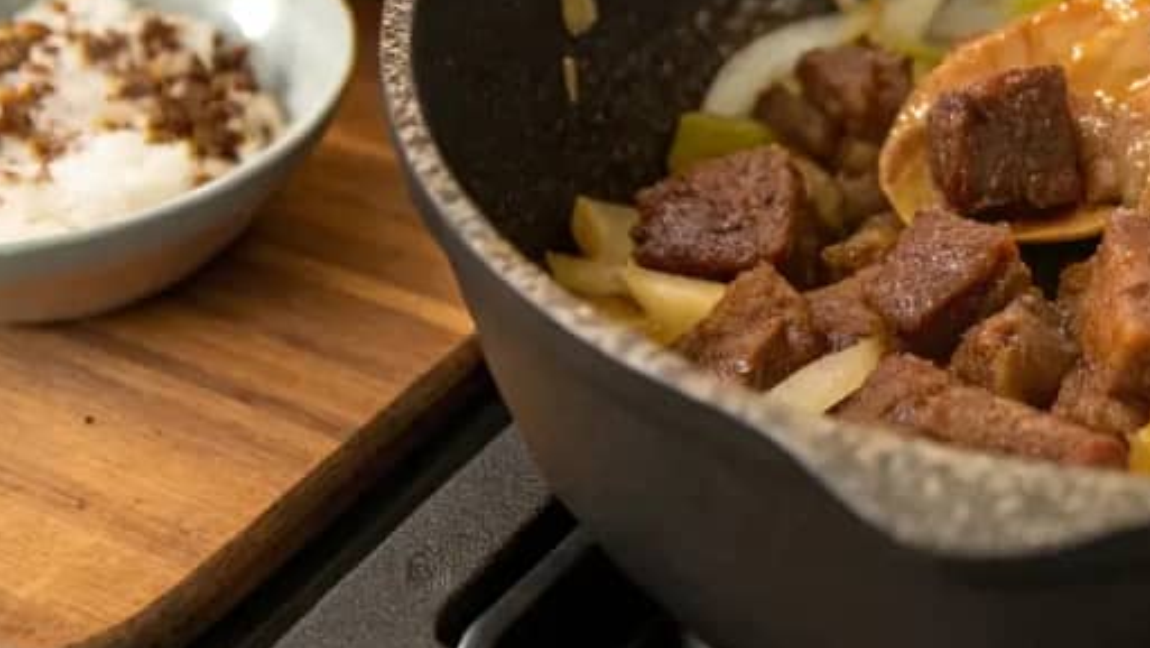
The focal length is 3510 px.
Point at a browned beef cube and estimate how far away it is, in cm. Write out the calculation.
Location: (974, 415)
Endpoints: (861, 386), (1128, 458)
Size in the image = √((1128 − 861)² + (458 − 386)²) = 277 px
True size ≈ 4.7 cm
Depth = focal length × true size ÷ size in the image = 3510 × 4.7 ÷ 277 = 59.6 cm
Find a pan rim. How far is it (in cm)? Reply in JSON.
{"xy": [1113, 507], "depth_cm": 48.6}
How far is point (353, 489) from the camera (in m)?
0.660
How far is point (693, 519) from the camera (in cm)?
52.9
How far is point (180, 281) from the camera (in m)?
0.703
